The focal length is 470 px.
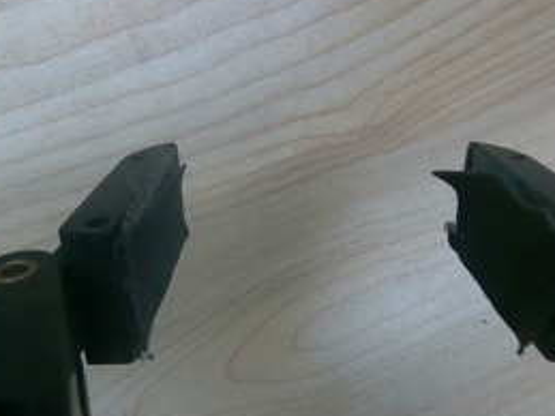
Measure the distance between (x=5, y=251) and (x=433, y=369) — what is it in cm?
13.7

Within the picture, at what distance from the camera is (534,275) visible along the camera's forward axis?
0.265 feet

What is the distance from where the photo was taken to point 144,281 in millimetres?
84

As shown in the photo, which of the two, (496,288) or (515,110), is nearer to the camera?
(496,288)

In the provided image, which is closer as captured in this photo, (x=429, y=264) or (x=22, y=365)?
(x=22, y=365)

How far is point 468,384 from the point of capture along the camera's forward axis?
0.149 meters

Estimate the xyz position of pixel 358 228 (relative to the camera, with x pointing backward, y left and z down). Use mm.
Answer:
(-149, -26, 6)

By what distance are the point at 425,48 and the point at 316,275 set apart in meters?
0.084

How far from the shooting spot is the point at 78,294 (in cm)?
7.7

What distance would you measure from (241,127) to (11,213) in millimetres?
73

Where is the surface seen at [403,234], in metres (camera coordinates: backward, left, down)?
(-0.150, -0.041, 0.009)

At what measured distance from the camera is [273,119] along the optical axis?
0.487ft

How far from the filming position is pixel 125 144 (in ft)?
0.474

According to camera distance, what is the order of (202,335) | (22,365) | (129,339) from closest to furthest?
(22,365), (129,339), (202,335)

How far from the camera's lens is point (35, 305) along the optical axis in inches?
2.65

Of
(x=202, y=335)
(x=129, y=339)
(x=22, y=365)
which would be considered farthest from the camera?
(x=202, y=335)

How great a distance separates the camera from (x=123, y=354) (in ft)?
0.268

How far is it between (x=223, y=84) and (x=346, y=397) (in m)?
0.106

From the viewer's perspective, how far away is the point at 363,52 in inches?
5.99

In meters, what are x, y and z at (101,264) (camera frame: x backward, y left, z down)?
(-0.076, 0.028, 0.009)

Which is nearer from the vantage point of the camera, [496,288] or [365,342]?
[496,288]

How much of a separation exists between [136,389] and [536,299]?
0.371 feet

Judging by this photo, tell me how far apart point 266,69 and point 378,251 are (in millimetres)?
69
